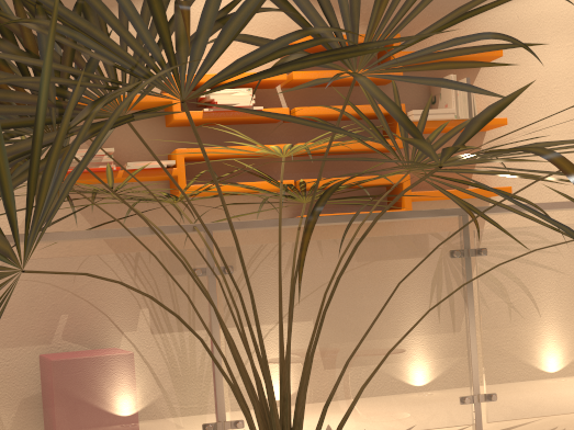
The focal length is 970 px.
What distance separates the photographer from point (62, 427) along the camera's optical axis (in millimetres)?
3259

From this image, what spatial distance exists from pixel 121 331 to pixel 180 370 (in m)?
0.25

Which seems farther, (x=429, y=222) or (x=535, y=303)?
(x=429, y=222)

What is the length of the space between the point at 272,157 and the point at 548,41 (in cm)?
173

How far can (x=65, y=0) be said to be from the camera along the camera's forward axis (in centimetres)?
479

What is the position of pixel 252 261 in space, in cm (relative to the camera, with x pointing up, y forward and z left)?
(-17, 351, 12)

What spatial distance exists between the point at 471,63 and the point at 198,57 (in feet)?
3.34

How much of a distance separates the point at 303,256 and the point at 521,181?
418cm

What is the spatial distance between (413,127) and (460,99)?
3.44 m

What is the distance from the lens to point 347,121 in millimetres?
5195

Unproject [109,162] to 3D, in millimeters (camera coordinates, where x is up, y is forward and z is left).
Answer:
(246, 4558, 837)

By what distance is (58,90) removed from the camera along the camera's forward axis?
235 cm

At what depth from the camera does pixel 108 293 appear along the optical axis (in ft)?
11.0

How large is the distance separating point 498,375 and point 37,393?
5.70 feet

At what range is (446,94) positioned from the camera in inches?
203

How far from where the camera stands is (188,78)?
2062 mm

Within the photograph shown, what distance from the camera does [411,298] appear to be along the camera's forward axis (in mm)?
3679

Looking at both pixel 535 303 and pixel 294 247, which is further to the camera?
pixel 535 303

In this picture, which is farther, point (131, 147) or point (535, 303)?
point (131, 147)

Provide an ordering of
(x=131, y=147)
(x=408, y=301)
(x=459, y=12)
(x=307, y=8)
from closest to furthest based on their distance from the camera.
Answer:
(x=307, y=8) < (x=459, y=12) < (x=408, y=301) < (x=131, y=147)

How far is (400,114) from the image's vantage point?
1.71 m

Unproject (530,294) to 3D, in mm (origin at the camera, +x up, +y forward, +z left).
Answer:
(-309, 3829, -933)

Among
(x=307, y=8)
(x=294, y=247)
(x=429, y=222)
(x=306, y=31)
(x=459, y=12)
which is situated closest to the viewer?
(x=306, y=31)
